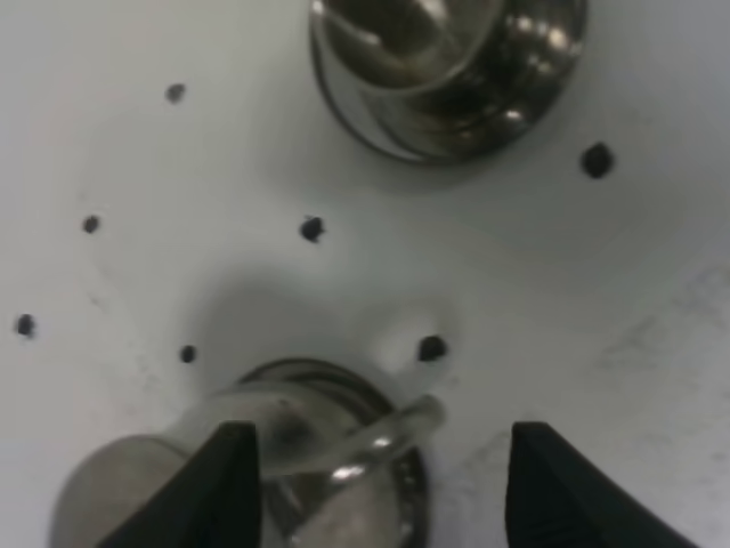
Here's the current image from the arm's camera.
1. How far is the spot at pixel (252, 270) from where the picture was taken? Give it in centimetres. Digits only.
28.5
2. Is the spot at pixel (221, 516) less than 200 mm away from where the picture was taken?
Yes.
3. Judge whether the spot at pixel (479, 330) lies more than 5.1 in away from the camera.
Yes.
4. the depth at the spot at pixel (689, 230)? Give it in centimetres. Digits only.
22.3
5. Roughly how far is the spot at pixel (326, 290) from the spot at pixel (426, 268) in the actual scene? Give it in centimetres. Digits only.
4.2
